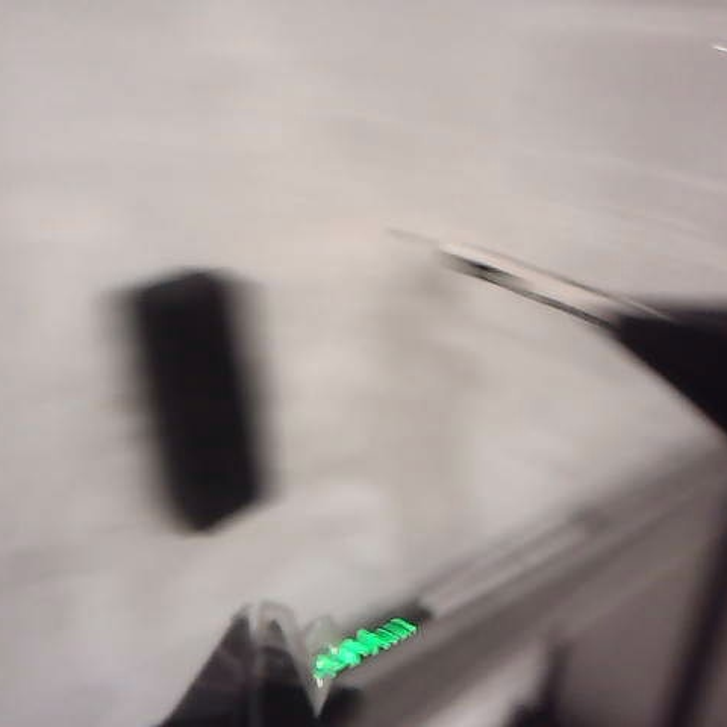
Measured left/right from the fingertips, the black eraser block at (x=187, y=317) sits 4.8cm left.
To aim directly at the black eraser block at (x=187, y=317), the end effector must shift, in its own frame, down.
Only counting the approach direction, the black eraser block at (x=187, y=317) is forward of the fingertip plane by 19.8cm.
